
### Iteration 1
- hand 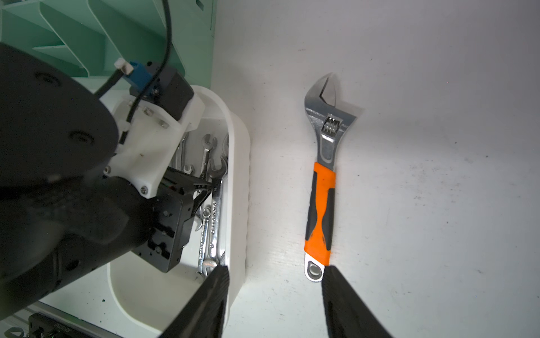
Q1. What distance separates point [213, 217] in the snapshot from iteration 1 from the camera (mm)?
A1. 249 millimeters

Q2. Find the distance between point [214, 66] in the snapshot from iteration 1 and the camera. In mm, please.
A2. 243 millimeters


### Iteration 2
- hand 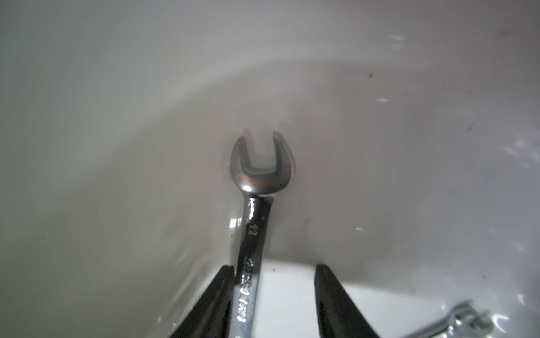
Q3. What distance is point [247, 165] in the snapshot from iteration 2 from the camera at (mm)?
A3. 81 millimeters


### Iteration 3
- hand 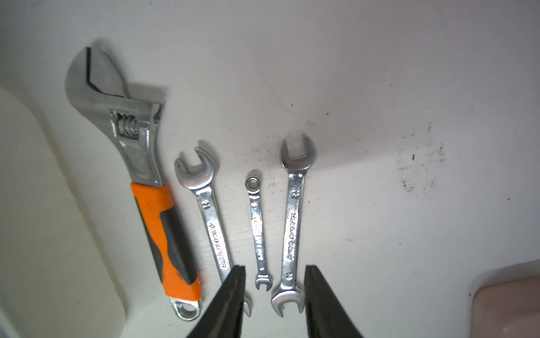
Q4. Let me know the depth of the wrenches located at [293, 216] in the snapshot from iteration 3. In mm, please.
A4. 150 millimeters

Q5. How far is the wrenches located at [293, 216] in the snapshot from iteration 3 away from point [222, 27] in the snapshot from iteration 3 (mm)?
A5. 132 millimeters

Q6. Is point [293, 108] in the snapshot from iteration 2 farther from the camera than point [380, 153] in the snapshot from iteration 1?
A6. No

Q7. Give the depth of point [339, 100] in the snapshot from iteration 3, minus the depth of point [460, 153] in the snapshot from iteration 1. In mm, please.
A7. -42 millimeters

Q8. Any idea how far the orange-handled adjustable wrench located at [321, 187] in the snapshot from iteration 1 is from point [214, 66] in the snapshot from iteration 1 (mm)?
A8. 193 millimeters

